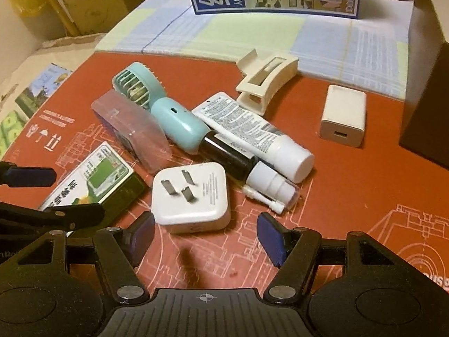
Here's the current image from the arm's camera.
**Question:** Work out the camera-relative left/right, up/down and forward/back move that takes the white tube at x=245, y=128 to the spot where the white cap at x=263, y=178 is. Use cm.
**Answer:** right by 0.6 centimetres, down by 4.2 centimetres, back by 4.3 centimetres

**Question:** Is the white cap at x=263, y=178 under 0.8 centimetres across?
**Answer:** no

